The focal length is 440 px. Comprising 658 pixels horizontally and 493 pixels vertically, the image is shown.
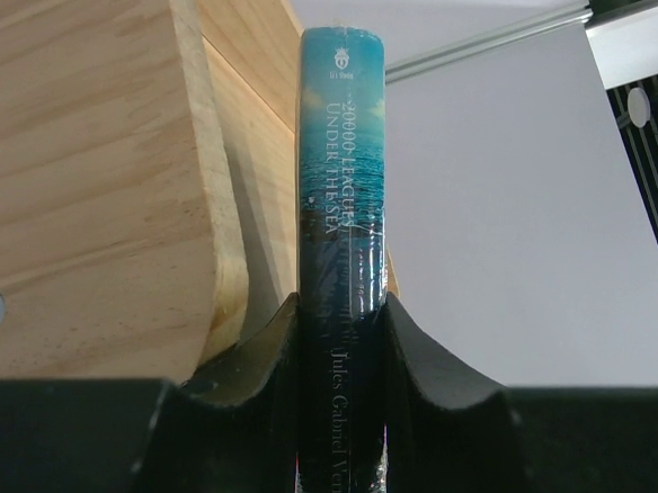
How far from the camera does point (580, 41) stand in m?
0.832

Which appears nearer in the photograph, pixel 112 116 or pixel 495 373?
pixel 112 116

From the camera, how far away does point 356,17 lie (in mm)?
746

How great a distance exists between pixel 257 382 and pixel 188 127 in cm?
5.5

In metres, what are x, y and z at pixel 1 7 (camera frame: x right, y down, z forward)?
(-0.080, -0.059, 0.110)

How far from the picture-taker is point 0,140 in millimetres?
106

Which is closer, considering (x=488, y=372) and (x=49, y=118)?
(x=49, y=118)

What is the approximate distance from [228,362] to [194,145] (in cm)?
4.5

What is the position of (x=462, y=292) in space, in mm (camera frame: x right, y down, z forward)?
(263, 90, 860)

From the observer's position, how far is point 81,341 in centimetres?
9.4

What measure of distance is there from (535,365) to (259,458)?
883 mm

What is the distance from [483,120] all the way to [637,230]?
1.169ft

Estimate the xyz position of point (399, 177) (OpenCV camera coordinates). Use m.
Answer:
(0.144, -0.141, 0.895)

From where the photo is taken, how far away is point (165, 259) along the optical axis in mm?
92

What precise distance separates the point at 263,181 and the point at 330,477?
22.0cm

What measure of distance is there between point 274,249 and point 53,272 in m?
0.194

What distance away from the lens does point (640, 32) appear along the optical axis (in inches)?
50.27

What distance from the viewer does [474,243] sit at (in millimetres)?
860

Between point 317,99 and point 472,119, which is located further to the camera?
point 472,119

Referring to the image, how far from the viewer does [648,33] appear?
1.292 metres

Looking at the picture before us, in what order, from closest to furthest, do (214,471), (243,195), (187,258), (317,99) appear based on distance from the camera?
(214,471)
(187,258)
(317,99)
(243,195)

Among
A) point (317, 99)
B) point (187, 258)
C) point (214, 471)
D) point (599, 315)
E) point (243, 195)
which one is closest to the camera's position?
point (214, 471)

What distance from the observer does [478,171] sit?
86.4 centimetres
